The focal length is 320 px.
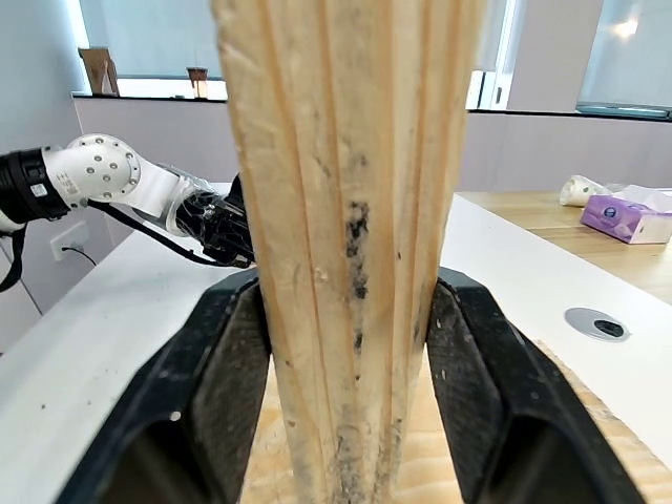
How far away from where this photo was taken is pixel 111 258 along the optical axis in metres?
0.474

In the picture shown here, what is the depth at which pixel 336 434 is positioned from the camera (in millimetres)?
89

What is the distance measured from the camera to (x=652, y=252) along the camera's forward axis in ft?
1.746

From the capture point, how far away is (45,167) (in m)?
0.295

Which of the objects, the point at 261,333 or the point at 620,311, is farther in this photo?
the point at 620,311

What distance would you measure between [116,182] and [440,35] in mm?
359

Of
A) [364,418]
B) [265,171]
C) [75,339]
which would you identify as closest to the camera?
[265,171]

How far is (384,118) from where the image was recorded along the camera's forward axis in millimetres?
58

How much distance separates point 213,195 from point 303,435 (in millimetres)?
315

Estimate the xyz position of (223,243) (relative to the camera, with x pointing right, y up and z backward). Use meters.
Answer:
(-0.126, 0.021, -0.338)

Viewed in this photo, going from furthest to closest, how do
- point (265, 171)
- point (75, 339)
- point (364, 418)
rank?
1. point (75, 339)
2. point (364, 418)
3. point (265, 171)

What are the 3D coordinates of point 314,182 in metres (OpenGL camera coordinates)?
(-0.005, 0.015, -0.061)

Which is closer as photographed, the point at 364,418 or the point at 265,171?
the point at 265,171

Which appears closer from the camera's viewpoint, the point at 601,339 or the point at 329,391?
the point at 329,391

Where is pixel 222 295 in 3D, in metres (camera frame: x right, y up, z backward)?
(-0.027, -0.007, -0.071)

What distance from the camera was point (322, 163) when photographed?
6.0 cm

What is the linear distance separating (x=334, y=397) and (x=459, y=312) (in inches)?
1.59

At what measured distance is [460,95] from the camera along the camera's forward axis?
0.204ft

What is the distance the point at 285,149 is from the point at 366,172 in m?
0.016

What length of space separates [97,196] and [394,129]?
1.198 feet

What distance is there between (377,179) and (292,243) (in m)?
0.021

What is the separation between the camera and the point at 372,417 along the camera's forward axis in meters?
0.087

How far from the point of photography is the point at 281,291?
7.1 centimetres
